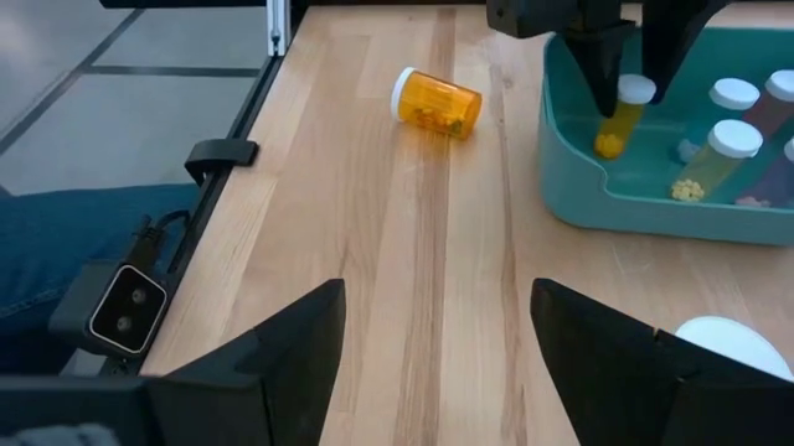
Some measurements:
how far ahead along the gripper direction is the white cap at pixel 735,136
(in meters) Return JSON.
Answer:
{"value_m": 0.149}
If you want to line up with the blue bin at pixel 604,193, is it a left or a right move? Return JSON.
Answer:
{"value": "right"}
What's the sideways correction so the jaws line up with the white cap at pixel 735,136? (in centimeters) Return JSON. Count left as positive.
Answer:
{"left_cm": -19.3}
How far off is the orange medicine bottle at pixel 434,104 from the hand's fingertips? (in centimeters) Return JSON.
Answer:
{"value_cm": 25.3}
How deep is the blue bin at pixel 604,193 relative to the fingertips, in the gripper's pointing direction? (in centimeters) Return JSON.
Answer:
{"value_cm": 13.2}
